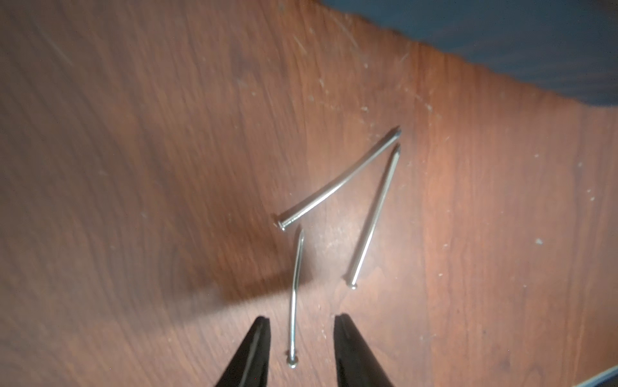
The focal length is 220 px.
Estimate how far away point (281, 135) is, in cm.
9.7
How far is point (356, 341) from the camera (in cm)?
7.5
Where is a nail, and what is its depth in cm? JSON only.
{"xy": [303, 207], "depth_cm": 10.6}
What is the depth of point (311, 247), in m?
0.112
